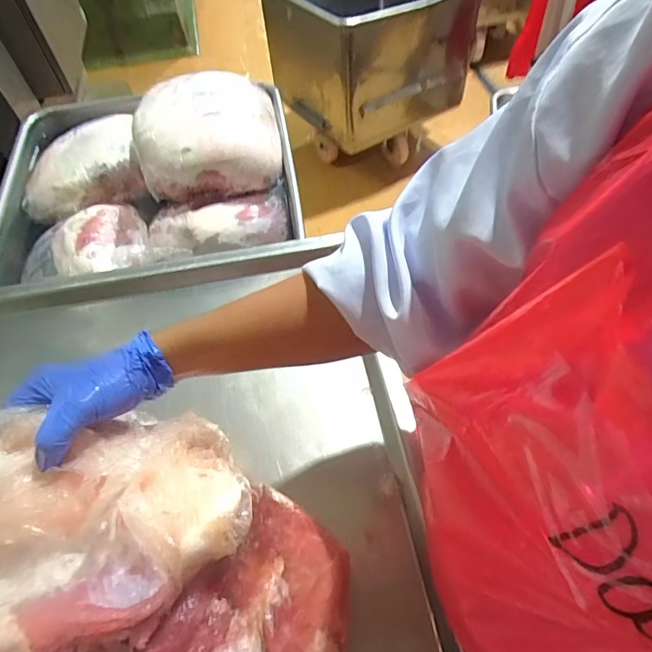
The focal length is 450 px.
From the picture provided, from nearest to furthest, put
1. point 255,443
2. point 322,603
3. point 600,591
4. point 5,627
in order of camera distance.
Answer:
1. point 600,591
2. point 5,627
3. point 322,603
4. point 255,443

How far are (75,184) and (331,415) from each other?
34.00 inches

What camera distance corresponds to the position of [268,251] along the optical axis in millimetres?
716

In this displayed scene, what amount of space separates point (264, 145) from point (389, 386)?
711 millimetres

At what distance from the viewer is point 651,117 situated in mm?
168

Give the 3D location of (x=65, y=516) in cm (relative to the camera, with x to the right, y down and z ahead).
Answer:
(-17.5, 12.8, 30.0)

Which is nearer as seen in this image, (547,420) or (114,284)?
(547,420)

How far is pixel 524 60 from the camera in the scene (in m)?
1.95

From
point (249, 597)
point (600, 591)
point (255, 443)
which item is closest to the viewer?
point (600, 591)

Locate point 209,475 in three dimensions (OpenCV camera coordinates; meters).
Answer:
(-0.087, 0.111, 0.334)

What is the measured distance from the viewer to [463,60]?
6.264 ft

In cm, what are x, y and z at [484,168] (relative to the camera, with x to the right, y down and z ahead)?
(9.5, -9.4, 26.7)

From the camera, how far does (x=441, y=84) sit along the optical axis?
6.283 ft

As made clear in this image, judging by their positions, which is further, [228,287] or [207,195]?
[207,195]

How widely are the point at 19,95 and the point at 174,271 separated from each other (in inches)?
51.83

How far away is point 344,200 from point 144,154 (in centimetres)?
130.7

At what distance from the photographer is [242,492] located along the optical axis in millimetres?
321

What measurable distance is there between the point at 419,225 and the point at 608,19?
0.17m

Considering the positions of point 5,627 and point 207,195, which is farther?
point 207,195

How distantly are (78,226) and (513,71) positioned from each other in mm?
2017

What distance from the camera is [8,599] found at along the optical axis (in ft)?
0.94

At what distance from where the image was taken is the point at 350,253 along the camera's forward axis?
0.35 m

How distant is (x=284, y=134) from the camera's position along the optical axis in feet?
3.88
